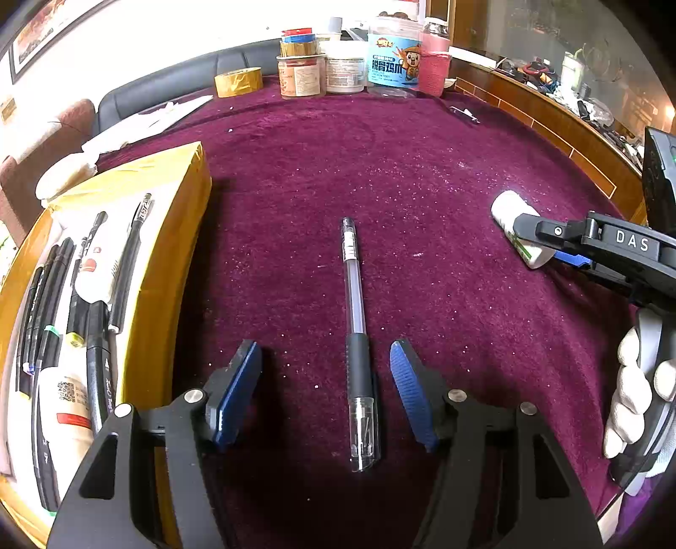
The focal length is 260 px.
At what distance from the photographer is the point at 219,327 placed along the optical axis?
133 mm

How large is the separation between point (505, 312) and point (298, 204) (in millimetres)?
167

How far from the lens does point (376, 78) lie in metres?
0.37

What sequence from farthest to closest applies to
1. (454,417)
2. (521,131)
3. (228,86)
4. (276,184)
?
(228,86) → (521,131) → (276,184) → (454,417)

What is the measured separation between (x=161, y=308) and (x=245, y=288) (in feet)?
0.17

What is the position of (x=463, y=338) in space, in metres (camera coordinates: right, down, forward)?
(0.077, 0.034, 0.128)

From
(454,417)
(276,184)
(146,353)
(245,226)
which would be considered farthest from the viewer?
(276,184)

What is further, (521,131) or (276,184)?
(521,131)

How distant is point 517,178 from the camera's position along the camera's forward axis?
0.780 feet

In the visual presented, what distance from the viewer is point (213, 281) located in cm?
15.2

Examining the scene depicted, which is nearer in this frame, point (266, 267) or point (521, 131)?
point (266, 267)

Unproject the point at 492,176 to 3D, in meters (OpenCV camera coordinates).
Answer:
(0.188, -0.114, 0.233)

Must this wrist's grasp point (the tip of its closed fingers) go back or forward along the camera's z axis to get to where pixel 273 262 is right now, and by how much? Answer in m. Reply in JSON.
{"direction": "forward", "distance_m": 0.030}

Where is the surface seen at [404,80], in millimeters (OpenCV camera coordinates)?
(142, -354, 352)

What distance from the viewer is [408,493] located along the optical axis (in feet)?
0.27

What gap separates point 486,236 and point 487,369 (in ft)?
0.36

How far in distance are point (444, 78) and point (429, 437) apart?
1.954 feet

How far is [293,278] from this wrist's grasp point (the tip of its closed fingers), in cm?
4.5

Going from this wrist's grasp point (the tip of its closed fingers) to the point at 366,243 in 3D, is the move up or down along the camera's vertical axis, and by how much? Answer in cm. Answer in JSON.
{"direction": "up", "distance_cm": 5.7}

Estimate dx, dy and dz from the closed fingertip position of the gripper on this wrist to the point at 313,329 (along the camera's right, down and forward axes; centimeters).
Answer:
(-0.6, -0.8, 0.3)

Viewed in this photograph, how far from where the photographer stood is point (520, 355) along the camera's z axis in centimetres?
11.8

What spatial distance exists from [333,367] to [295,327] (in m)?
0.03

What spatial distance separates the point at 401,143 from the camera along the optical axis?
26.5 centimetres

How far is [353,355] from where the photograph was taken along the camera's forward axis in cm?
11.8

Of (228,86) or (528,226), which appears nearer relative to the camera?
(528,226)

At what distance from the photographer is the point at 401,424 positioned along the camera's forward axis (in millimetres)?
103

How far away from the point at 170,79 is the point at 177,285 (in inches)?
61.64
